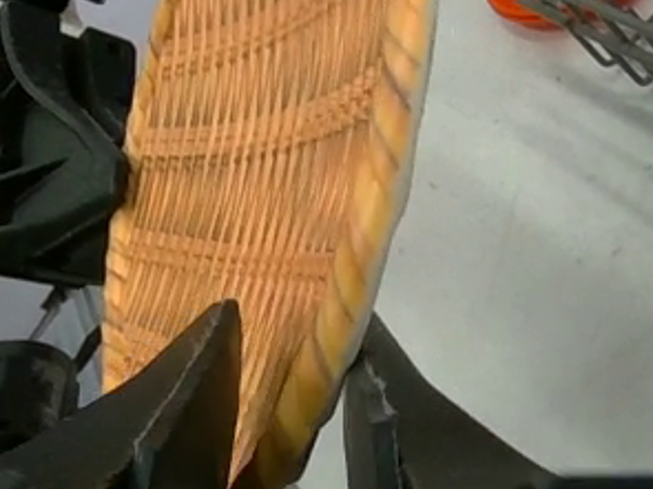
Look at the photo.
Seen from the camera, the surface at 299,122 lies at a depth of 18.0 centimeters.
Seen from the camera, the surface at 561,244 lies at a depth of 42.6 centimeters.
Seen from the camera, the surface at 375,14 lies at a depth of 15.1 centimeters.
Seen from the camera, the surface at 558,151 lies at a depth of 45.5 centimeters.
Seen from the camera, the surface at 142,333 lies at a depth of 23.0 centimeters.
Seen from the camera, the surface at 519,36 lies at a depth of 52.5 centimeters.
